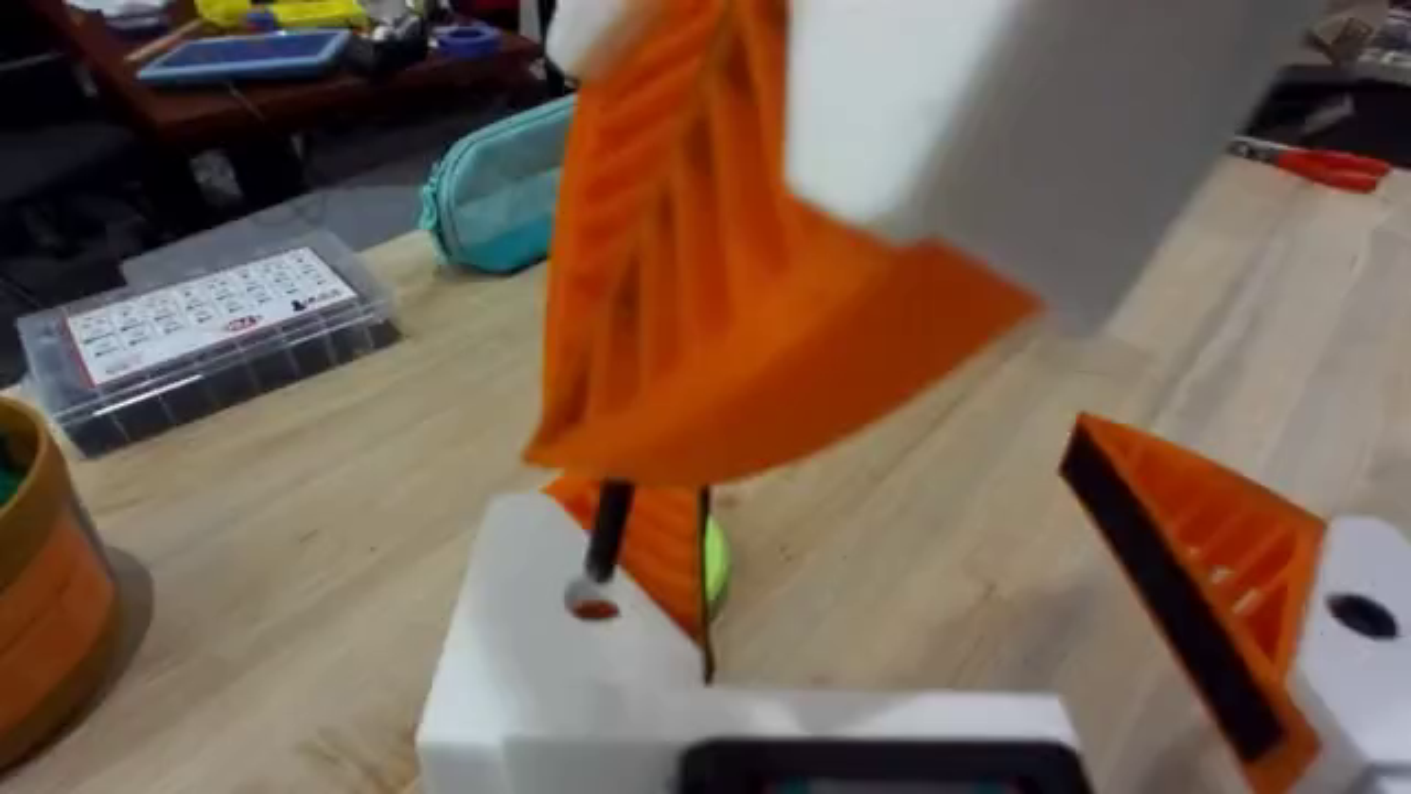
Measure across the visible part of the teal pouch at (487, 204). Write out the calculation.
Actual size ≈ 11.1 cm
Edge pixels: (476, 269), (502, 119)
Size in the image = √((502 - 476)² + (269 - 119)²) = 152 px
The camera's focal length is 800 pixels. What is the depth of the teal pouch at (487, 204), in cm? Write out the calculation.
Distance from the camera = focal length × actual size / size in the image = 800 × 11.1 / 152 = 58.4 cm
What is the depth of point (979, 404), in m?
0.477
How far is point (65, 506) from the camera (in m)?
0.302
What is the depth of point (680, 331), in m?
0.101
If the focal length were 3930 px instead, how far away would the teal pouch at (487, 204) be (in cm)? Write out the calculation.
Distance from the camera = focal length × actual size / size in the image = 3930 × 11.1 / 152 = 287.0 cm
